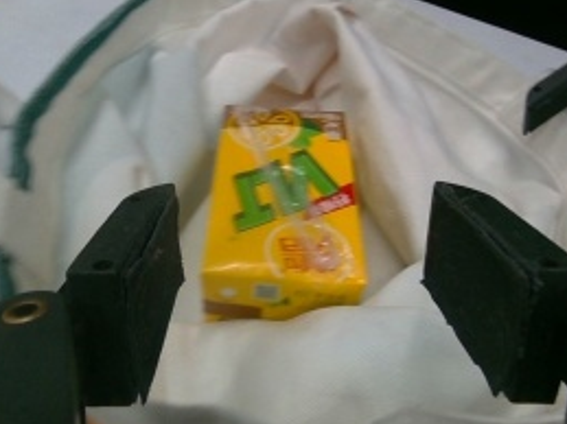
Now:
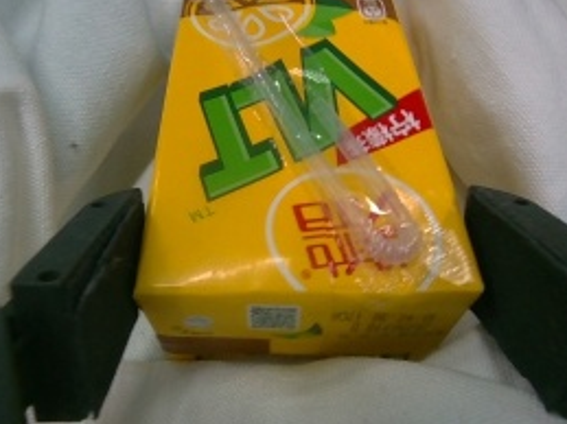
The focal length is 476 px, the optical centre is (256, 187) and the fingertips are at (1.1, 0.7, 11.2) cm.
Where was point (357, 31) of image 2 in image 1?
[322, 145]
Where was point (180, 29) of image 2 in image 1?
[222, 135]
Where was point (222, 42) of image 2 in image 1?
[246, 145]
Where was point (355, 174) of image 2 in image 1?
[313, 225]
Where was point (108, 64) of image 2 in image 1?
[182, 151]
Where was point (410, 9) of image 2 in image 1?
[355, 129]
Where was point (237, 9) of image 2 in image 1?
[255, 126]
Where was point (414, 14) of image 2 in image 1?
[357, 133]
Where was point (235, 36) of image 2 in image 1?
[253, 142]
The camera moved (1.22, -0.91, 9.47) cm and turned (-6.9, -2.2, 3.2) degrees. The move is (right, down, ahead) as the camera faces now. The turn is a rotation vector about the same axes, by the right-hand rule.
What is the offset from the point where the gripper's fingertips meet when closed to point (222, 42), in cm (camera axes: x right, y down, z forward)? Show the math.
In image 1: (246, 145)
Lens distortion: small
Without the rotation = (246, 145) rotated by (6.9, 2.2, -3.2) degrees = (260, 86)
Shift in y = 86 - 42 = 44 px
Pixels from centre = 86 - 187 = -101 px
Depth = (focal length × move down - pixels from centre × move ahead) / shift = (476 × (-0.91) - (-101) × 9.47) / 44 = (-433.16 - (-956.47)) / 44 = 523.31 / 44 = 11.9 cm
Right of the camera = (x - centre x) × depth / focal length = (222 - 256) × 11.9 / 476 = -0.9 cm
Down from the camera = (y - centre y) × depth / focal length = (42 - 187) × 11.9 / 476 = -3.6 cm
From the fingertips = (right, down, depth) - fingertips = (-0.9, -3.6, 11.9) - (1.1, 0.7, 11.2) = (-2.0, -4.3, 0.7) cm
Would closing now pinch that exact spot? no
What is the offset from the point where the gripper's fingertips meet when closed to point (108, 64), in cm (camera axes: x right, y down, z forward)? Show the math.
In image 1: (182, 151)
Lens distortion: small
Without the rotation = (182, 151) rotated by (6.9, 2.2, -3.2) degrees = (196, 97)
Shift in x = 196 - 108 = 88 px
Pixels from centre = 196 - 256 = -60 px
Depth = (focal length × move right - pixels from centre × move ahead) / shift = (476 × 1.22 - (-60) × 9.47) / 88 = (580.72 - (-568.2)) / 88 = 1148.92 / 88 = 13.1 cm
Right of the camera = (x - centre x) × depth / focal length = (108 - 256) × 13.1 / 476 = -4.1 cm
Down from the camera = (y - centre y) × depth / focal length = (64 - 187) × 13.1 / 476 = -3.4 cm
From the fingertips = (right, down, depth) - fingertips = (-4.1, -3.4, 13.1) - (1.1, 0.7, 11.2) = (-5.2, -4.1, 1.9) cm
Would closing now pinch that exact spot? no
